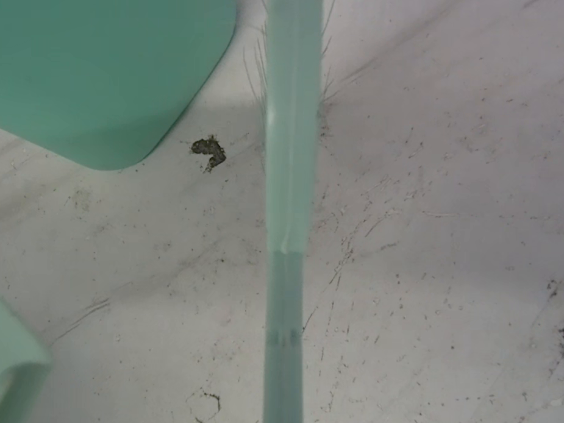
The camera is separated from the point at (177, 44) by 28.3 cm.
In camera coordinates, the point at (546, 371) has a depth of 20.9 cm.
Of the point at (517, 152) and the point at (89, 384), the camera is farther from the point at (89, 384).
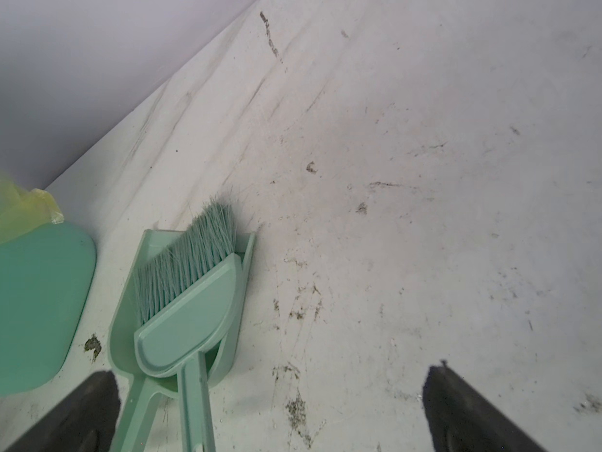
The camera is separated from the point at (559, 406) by 17.9 cm.
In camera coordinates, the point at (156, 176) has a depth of 36.6 cm.
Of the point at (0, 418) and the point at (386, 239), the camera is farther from the point at (0, 418).
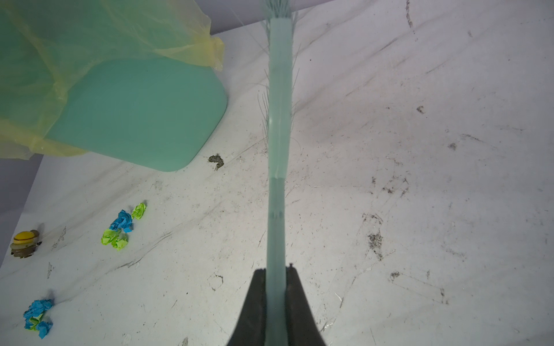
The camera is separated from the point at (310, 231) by 25.1 cm.
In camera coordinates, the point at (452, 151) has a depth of 22.9 cm.
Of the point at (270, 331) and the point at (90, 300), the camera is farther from the point at (90, 300).
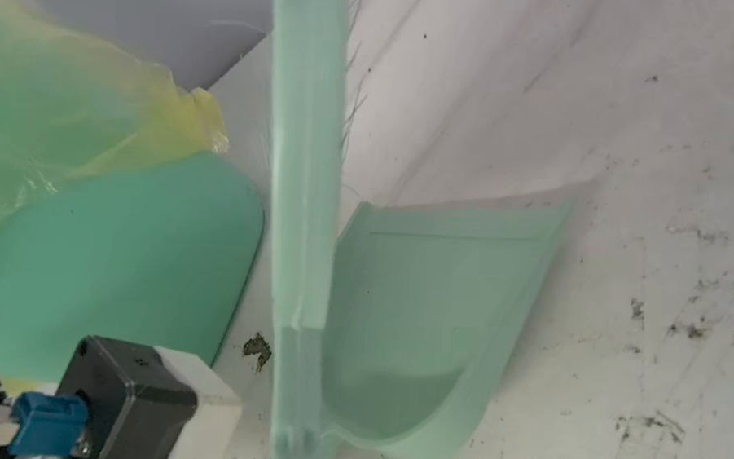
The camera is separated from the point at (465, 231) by 30.2 cm.
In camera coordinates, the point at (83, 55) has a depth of 30.2 cm.
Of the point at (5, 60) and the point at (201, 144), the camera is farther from the point at (201, 144).
